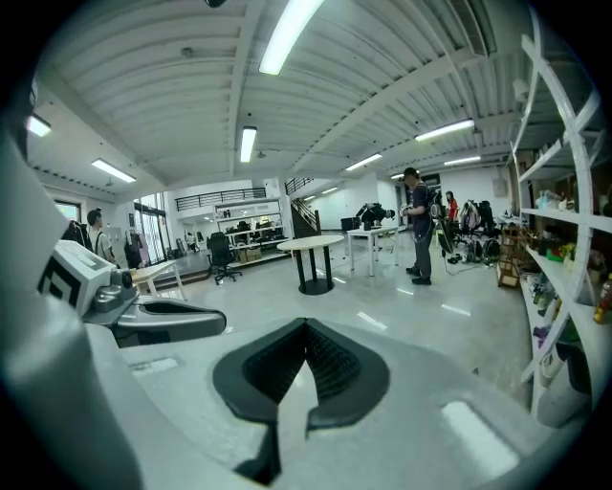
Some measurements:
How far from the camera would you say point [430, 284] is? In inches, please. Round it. 64 inches
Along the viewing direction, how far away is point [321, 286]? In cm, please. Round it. 221 centimeters
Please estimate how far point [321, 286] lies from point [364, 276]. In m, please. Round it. 0.78 meters
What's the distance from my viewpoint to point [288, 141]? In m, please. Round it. 2.75 meters
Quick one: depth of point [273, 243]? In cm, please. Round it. 452 centimeters
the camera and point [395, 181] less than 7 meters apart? Yes
